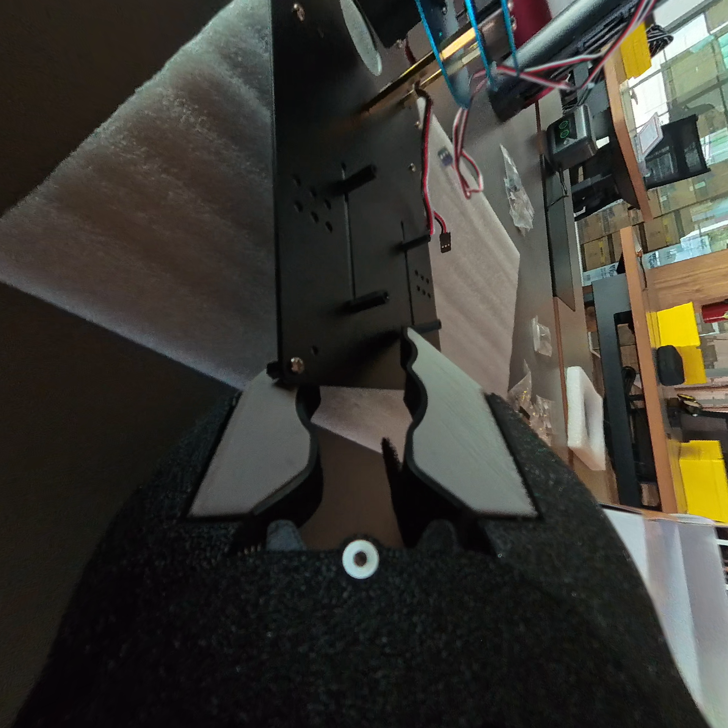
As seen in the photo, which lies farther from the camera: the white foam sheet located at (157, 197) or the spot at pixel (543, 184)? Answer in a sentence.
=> Of the white foam sheet located at (157, 197) and the spot at pixel (543, 184), the one farther from the camera is the spot at pixel (543, 184).
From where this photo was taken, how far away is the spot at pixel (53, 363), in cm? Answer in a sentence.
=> In camera coordinates, the spot at pixel (53, 363) has a depth of 9.3cm.
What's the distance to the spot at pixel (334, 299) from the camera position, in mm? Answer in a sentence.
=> Looking through the camera, the spot at pixel (334, 299) is about 119mm away.
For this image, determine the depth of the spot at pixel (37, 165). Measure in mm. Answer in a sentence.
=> From the lens, the spot at pixel (37, 165) is about 96mm away.
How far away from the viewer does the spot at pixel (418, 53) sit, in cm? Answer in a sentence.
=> The distance from the camera to the spot at pixel (418, 53) is 26.9cm.
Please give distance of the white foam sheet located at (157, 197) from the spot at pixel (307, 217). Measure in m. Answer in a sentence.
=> The distance of the white foam sheet located at (157, 197) from the spot at pixel (307, 217) is about 0.058m.
